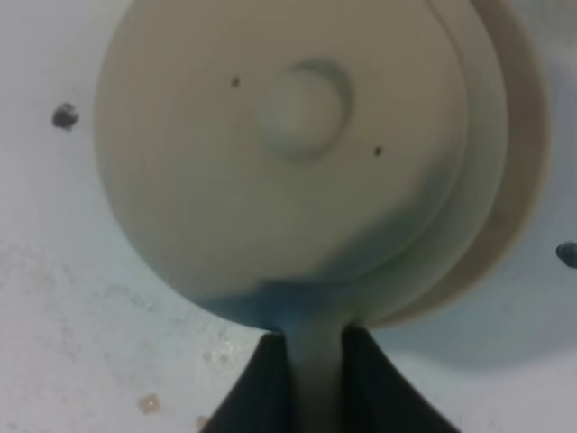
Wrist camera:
less depth (the spot at pixel 92,380 vs the spot at pixel 414,16): the spot at pixel 414,16
less depth (the spot at pixel 118,391 vs the spot at pixel 233,91): the spot at pixel 233,91
the spot at pixel 288,89 z-depth: 0.146 m
the spot at pixel 145,201 camera range: 0.157 m
the spot at pixel 118,391 to the spot at pixel 233,91 straight line: 0.102 m
the spot at pixel 508,379 distance from lens: 0.162 m
